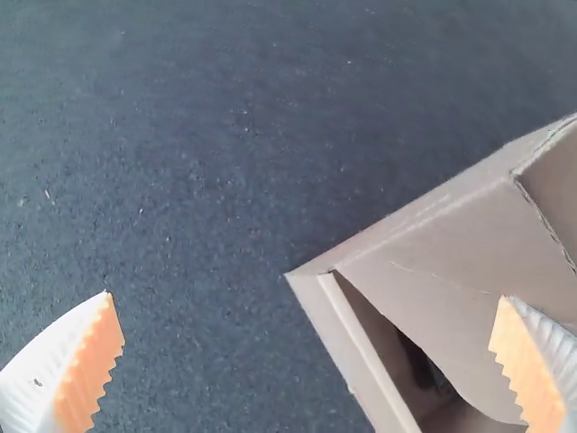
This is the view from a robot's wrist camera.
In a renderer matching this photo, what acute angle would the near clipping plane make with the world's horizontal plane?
Around 11 degrees
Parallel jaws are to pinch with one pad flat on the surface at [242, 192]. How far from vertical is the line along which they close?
Around 0 degrees
